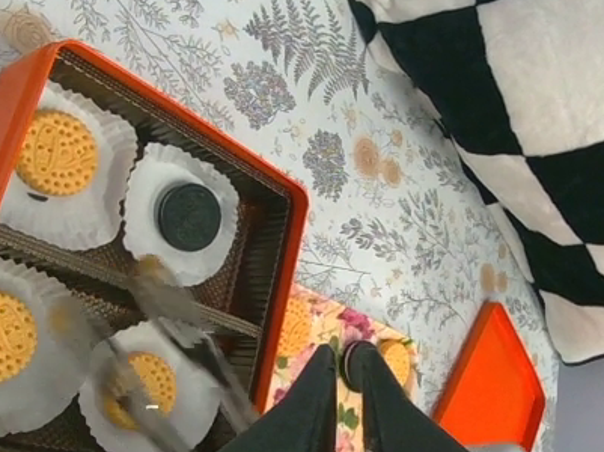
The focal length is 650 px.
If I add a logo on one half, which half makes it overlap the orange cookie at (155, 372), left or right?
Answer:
left
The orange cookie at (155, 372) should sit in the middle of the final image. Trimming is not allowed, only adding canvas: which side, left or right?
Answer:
left
